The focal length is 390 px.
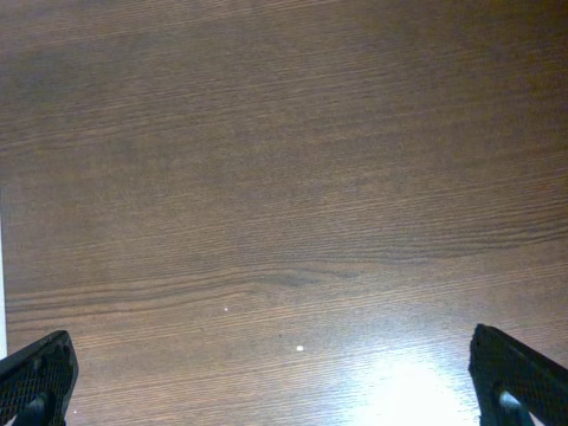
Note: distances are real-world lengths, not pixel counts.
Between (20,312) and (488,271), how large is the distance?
1.483ft

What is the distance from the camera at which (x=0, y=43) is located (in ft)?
1.19

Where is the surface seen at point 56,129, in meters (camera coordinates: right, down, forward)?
(-0.224, -0.082, 0.362)

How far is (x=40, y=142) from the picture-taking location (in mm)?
360

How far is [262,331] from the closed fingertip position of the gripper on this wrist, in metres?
0.28

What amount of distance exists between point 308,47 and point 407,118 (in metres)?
0.12

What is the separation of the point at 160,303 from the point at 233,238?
93mm

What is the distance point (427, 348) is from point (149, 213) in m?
0.30

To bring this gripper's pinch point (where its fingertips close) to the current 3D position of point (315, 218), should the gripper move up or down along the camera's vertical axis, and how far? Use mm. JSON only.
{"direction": "up", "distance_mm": 29}

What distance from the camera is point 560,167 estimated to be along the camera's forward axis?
0.40 meters

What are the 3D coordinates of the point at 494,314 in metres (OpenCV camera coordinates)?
(0.203, 0.098, 0.384)

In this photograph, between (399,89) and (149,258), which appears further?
(399,89)

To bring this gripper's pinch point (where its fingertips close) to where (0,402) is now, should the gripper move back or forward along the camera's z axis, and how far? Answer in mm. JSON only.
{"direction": "back", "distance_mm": 31}

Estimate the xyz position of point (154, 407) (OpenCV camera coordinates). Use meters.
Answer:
(-0.122, 0.183, 0.353)

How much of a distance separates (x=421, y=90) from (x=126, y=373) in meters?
0.40

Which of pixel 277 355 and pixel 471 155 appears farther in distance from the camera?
pixel 471 155

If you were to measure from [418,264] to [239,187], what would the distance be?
7.43 inches

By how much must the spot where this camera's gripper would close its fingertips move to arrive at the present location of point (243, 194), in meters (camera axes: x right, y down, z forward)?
(-0.034, -0.052, 0.277)

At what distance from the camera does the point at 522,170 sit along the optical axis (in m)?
0.40

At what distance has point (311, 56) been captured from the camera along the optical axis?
38.7cm

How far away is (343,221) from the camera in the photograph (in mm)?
378

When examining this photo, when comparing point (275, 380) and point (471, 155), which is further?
point (471, 155)

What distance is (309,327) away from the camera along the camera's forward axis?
36.9 centimetres

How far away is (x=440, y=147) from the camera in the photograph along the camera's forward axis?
0.39 m

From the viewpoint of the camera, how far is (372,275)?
37.7 cm
